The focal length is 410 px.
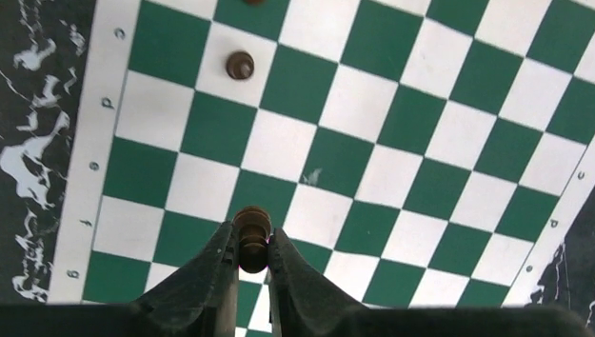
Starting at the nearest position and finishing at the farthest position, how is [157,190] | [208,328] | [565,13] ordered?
[208,328]
[157,190]
[565,13]

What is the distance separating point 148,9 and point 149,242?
13.3cm

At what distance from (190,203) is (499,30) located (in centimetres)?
20.7

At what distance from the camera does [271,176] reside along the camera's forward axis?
0.25 meters

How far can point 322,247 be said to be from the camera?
27.1cm

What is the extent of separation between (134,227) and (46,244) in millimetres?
54

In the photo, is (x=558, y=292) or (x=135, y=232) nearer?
(x=135, y=232)

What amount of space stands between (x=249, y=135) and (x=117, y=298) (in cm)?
13.6

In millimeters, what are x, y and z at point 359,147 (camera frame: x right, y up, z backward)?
(37, 13, -255)

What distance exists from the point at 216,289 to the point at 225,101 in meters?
0.16

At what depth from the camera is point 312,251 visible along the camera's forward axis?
27.1 centimetres

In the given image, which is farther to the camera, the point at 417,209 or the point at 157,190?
the point at 417,209

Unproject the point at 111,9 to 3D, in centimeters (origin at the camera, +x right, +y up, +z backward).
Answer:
(-9.4, 8.1, -20.4)

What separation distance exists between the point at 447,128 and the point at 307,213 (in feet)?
0.33

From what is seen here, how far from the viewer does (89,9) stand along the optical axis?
202 millimetres

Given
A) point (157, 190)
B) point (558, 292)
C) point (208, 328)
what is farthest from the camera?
point (558, 292)

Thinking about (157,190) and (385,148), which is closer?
(157,190)

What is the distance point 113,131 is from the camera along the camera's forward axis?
8.71 inches

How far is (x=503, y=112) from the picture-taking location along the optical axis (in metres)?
0.27

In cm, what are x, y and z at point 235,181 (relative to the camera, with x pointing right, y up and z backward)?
(-3.7, -0.8, -24.5)

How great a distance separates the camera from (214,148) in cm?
23.6

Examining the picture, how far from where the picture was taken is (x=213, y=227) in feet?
0.82

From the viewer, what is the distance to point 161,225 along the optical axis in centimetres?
24.3
